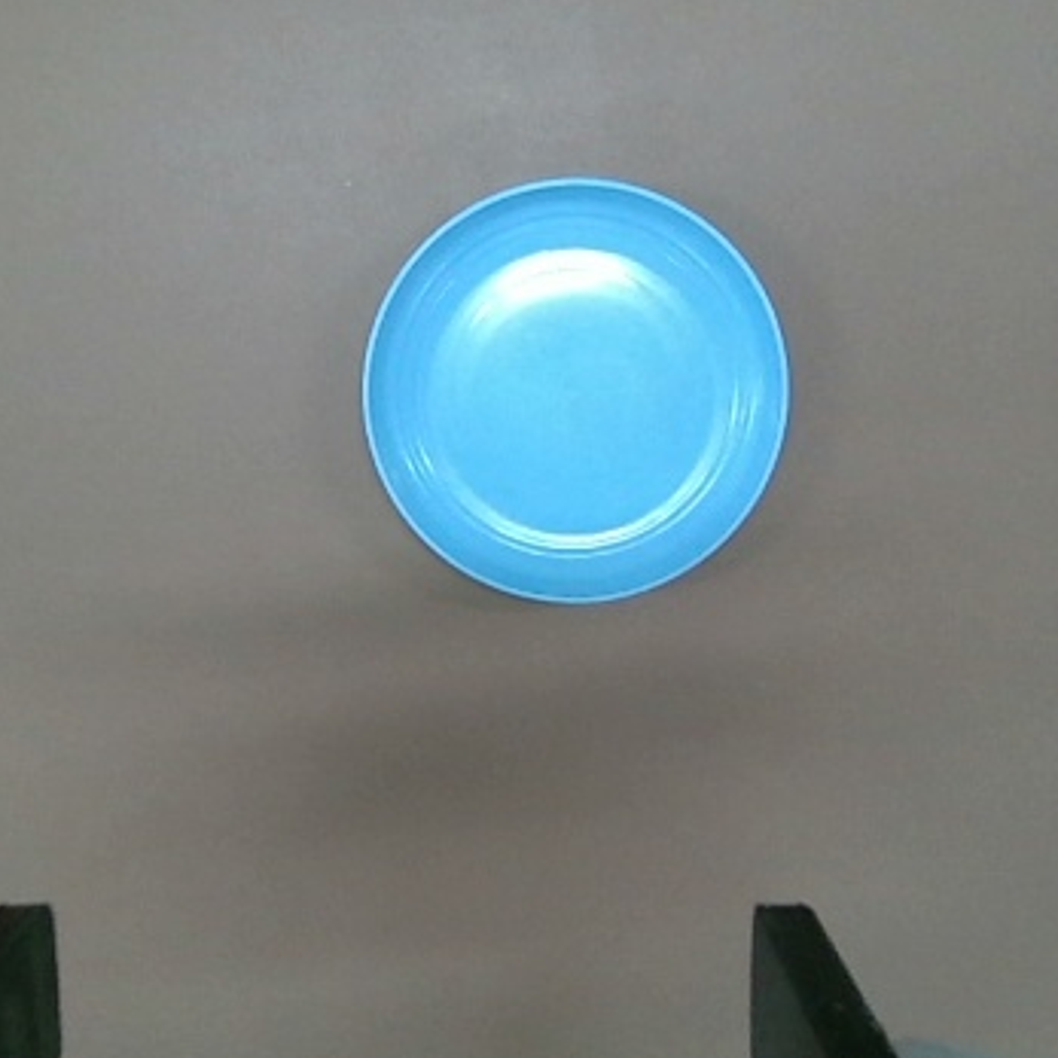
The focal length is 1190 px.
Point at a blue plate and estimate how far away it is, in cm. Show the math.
Location: (577, 376)
Edge pixels: (364, 391), (788, 391)
Apparent span = 788 - 364 = 424 px
Real span ≈ 19.7 cm
Depth = focal length · real span / apparent span = 1190 · 19.7 / 424 = 55.3 cm
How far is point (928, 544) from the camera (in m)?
0.585
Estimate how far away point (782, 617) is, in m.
0.590
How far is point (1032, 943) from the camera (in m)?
0.615
